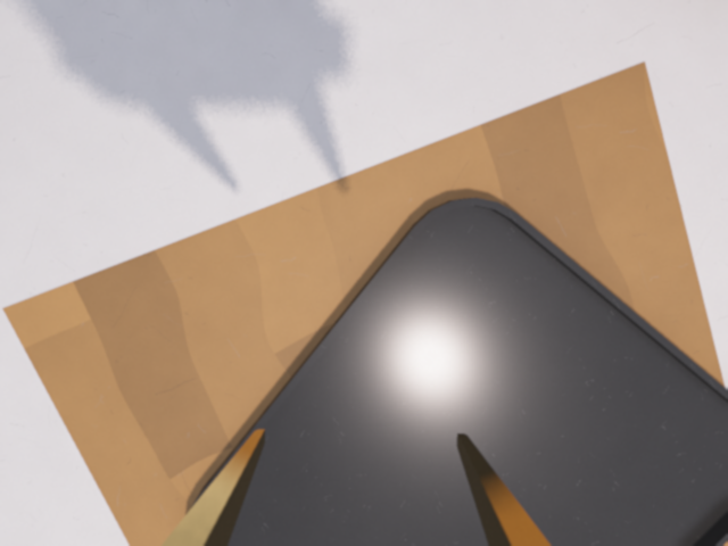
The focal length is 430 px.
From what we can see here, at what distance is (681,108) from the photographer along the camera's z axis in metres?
0.251

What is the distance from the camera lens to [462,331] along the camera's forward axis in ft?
0.876

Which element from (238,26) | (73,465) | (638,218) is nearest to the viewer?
(238,26)

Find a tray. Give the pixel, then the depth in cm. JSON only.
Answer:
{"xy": [501, 380], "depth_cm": 27.3}

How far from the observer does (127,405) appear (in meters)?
0.274

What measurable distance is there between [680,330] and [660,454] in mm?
85

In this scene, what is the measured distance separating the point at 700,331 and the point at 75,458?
41.4 centimetres

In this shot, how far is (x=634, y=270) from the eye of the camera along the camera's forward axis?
0.266m

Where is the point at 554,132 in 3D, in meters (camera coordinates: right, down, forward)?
(0.112, -0.083, 0.251)

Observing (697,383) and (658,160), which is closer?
(658,160)

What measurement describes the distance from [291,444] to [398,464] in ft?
0.235

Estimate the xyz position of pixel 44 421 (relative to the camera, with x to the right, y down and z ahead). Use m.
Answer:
(-0.206, 0.096, 0.275)

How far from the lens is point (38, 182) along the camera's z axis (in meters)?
0.251

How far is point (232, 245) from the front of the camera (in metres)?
0.259

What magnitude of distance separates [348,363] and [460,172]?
0.445ft

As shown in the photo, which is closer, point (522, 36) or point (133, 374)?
point (522, 36)

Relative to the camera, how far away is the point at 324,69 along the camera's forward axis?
0.244 metres

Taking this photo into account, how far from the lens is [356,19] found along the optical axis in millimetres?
240
